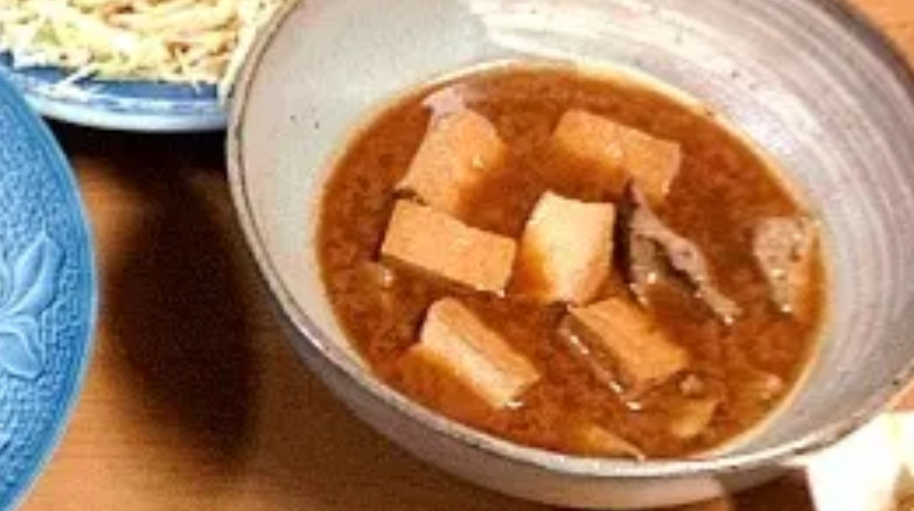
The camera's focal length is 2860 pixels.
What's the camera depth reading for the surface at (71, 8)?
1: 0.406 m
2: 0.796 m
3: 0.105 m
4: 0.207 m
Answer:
2
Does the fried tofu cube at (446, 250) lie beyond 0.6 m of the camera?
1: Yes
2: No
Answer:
1
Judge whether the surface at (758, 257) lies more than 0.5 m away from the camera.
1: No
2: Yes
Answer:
2
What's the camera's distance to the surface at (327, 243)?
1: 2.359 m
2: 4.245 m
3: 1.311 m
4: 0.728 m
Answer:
4
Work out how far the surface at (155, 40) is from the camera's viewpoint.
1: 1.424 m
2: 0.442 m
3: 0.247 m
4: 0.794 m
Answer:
4
